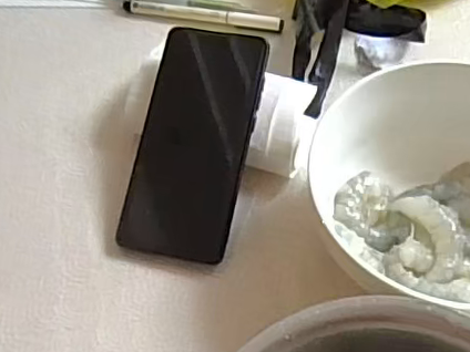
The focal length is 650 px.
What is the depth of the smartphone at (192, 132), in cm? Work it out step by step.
Edge pixels: (216, 31), (164, 259)
Real size parallel to the image plane ≈ 16.4 cm
Apparent size = sqrt((216 - 164)^2 + (259 - 31)^2) = 234 px
Depth = focal length * real size / apparent size = 650 * 16.4 / 234 = 45.6 cm
